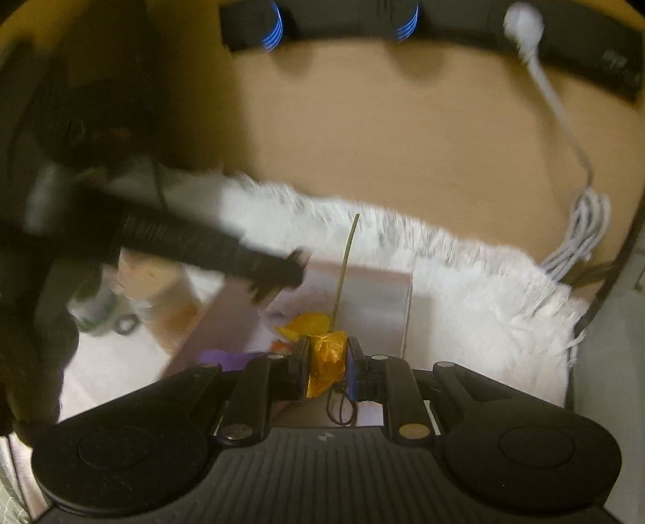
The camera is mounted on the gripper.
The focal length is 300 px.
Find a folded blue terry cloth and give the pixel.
Not in frame

how far apart point [332, 55] and the orange soft wrap at [325, 363]
Use centimetres.
32.1

